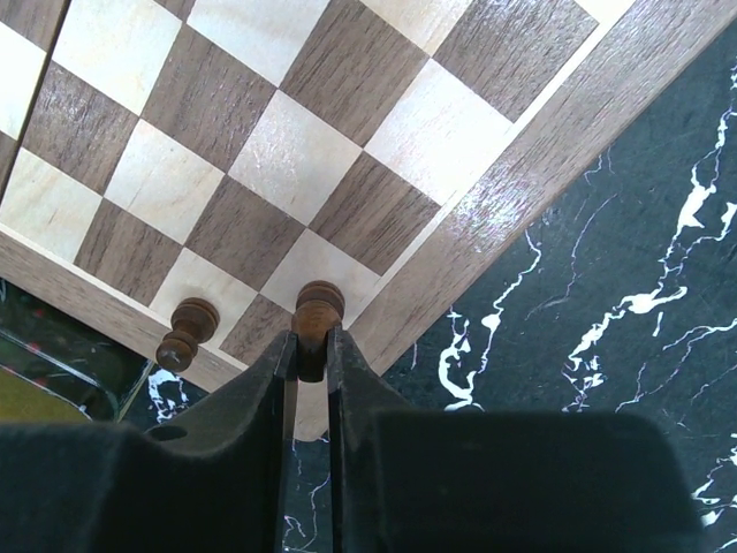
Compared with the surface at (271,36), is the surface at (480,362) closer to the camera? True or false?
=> false
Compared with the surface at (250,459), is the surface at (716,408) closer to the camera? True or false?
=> false
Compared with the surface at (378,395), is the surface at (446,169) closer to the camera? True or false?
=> false
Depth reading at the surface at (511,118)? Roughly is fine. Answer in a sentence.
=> It's 0.14 m away.
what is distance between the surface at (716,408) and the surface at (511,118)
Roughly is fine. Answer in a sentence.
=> I get 0.17 m.
